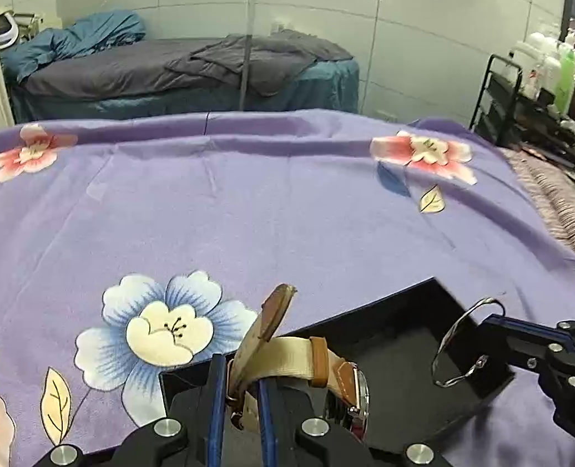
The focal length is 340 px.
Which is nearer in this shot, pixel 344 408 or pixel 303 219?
pixel 344 408

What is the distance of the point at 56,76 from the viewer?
107.9 centimetres

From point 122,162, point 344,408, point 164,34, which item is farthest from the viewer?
point 164,34

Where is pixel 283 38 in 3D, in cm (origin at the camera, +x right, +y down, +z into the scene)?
(0.6, -60.2, 92.5)

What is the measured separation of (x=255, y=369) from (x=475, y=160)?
48.4cm

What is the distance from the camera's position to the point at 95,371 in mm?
195

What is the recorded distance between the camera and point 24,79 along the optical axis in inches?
43.92

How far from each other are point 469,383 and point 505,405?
35 millimetres

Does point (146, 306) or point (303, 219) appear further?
point (303, 219)

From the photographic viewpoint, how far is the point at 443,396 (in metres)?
0.195

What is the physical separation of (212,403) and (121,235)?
0.893 feet

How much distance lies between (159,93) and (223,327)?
2.918 ft

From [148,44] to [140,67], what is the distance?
2.035 feet

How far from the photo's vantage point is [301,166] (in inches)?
16.56

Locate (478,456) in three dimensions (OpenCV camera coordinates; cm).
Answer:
(12.9, 13.3, 15.7)

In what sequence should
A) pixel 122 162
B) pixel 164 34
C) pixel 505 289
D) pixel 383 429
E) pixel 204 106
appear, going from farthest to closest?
pixel 164 34 → pixel 204 106 → pixel 122 162 → pixel 505 289 → pixel 383 429

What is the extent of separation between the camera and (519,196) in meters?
0.401

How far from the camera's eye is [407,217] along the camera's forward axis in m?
0.349

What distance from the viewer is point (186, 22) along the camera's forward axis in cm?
148.0

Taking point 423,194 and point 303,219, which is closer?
point 303,219

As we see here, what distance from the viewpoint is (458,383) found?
20.0cm

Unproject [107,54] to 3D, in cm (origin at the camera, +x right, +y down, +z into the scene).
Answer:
(-77.6, -85.6, 124.2)

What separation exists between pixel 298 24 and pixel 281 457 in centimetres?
156.6
